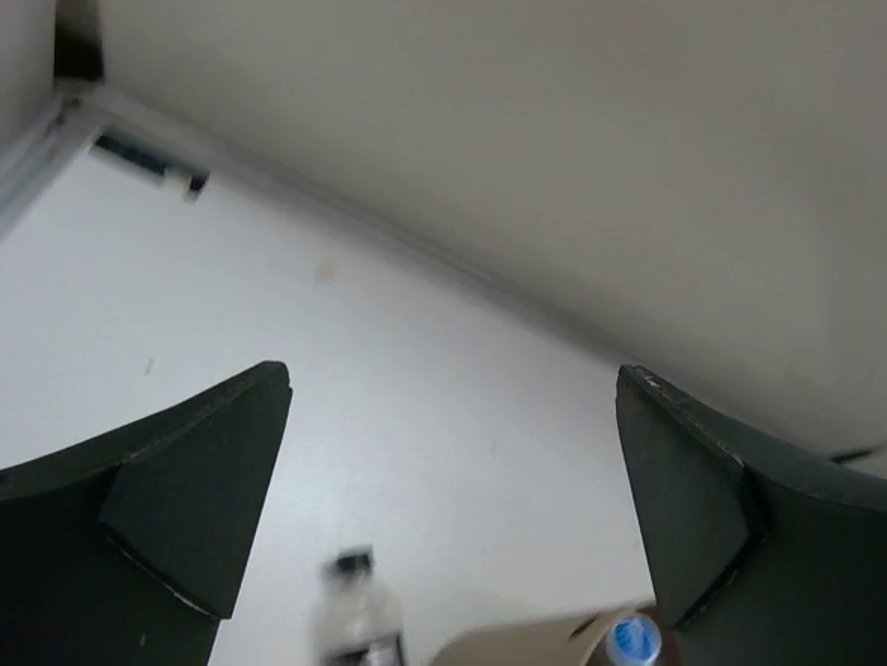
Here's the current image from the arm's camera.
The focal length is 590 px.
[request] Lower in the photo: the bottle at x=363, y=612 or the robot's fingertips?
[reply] The bottle at x=363, y=612.
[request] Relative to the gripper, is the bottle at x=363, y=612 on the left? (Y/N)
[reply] Y.
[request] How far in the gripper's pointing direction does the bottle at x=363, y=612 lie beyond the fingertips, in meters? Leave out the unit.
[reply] 0.027
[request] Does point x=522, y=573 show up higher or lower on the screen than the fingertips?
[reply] Lower.
